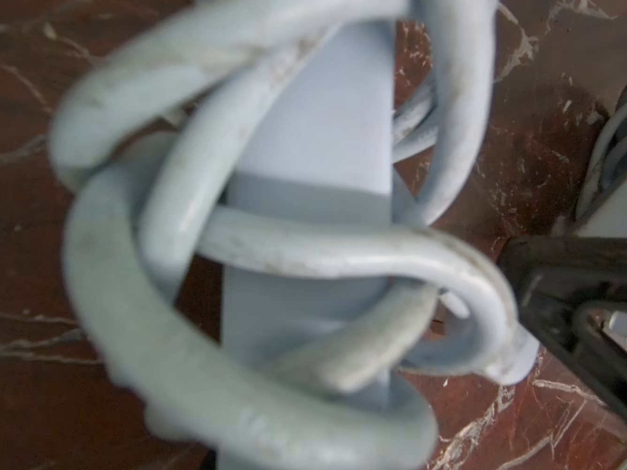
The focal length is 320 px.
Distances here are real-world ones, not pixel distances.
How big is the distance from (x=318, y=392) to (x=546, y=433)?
0.28 meters

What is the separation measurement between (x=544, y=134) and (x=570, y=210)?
6.1 cm

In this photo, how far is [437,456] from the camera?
6.96 inches

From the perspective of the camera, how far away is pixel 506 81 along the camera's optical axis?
170 millimetres

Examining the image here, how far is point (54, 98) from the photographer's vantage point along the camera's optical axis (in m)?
0.08

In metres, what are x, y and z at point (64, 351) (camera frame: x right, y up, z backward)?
(-0.069, -0.030, -0.085)

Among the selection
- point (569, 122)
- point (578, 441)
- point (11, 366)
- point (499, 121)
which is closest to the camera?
point (11, 366)

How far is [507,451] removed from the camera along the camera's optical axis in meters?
0.21

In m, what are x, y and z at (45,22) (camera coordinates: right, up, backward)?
(-0.067, 0.050, -0.074)

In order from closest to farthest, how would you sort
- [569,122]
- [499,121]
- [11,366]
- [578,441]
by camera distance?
[11,366] < [499,121] < [569,122] < [578,441]

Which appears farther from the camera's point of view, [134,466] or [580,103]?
[580,103]

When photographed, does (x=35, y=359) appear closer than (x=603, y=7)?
Yes

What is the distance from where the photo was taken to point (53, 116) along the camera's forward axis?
77 mm

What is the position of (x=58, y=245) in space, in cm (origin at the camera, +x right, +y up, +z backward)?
(-6.8, -0.2, -8.1)

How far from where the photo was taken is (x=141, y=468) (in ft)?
0.33

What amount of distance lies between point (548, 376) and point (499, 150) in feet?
0.53

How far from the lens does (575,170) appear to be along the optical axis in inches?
8.61

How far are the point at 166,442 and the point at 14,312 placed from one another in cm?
5.9

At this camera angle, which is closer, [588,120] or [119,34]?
[119,34]

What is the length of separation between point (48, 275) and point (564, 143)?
0.889ft

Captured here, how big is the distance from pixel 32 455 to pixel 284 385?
0.09 metres

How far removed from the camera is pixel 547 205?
206 millimetres

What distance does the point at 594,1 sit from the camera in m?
0.21
